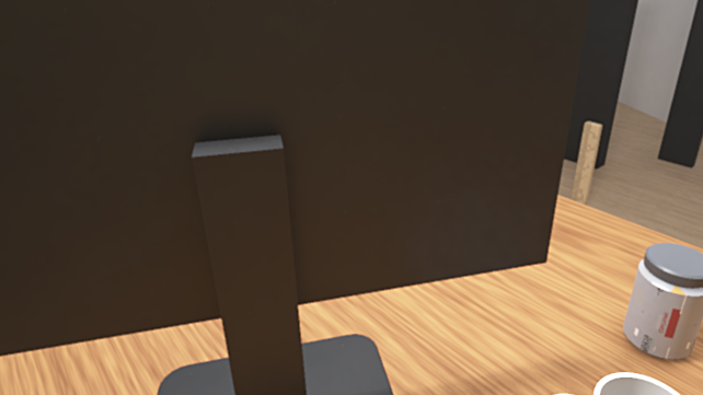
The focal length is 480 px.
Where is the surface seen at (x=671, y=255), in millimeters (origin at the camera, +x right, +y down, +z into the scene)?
(327, 59, 478)

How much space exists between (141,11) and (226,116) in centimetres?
7.7

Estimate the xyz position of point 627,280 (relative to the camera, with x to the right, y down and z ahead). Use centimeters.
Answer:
(36.1, 10.8, 61.5)

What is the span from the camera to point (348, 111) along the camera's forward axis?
0.33 m

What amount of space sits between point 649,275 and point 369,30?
0.39 meters

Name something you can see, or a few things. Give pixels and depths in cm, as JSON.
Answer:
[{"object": "jar", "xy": [669, 300], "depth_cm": 46.4}]

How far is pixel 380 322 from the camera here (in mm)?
567

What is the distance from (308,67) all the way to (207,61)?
62 millimetres

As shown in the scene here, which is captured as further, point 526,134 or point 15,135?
point 526,134

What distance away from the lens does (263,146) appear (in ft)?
1.01

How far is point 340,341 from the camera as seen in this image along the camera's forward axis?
20.82 inches

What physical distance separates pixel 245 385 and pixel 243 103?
0.22 meters

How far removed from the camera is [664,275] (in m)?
0.46

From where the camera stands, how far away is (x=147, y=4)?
27.7 cm

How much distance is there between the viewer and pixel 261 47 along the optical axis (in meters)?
0.30

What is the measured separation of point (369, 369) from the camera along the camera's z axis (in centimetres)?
49.4
